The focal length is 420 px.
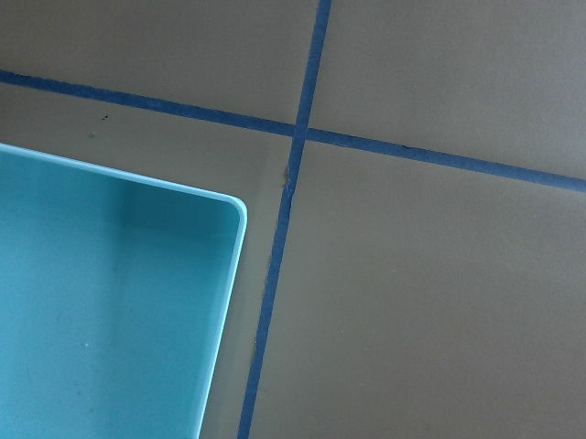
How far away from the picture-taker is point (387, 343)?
1.220 ft

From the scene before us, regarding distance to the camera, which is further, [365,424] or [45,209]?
[365,424]

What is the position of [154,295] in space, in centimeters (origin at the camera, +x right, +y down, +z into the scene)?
(-12.0, 6.7, 36.3)

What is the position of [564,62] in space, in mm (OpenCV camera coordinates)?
(224, -129, 350)

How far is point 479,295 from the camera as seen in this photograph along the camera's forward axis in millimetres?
368

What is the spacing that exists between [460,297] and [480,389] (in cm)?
8.6

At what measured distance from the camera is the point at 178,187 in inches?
13.97

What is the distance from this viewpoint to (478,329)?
371mm

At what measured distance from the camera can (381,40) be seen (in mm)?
347

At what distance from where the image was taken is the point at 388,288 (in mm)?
367

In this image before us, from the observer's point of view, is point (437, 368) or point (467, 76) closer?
point (467, 76)

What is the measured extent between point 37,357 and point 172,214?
17.3 centimetres

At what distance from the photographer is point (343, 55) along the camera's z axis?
34.8 centimetres

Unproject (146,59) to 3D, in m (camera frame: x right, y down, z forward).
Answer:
(-0.121, -0.130, 0.347)

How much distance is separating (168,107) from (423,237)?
24.1 cm

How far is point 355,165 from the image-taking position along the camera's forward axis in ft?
1.169

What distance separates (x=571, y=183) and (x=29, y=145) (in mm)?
457

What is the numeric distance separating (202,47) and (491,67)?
0.238 m

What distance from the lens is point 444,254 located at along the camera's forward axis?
1.195ft

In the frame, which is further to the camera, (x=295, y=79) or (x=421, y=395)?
(x=421, y=395)

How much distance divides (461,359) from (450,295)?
5.9cm
